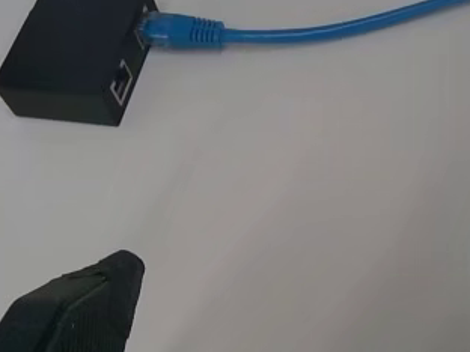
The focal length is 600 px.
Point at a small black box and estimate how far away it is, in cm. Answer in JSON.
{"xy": [74, 60], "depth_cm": 21.7}
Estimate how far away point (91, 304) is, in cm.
7.9
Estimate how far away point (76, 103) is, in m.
0.213
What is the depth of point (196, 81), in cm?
22.5
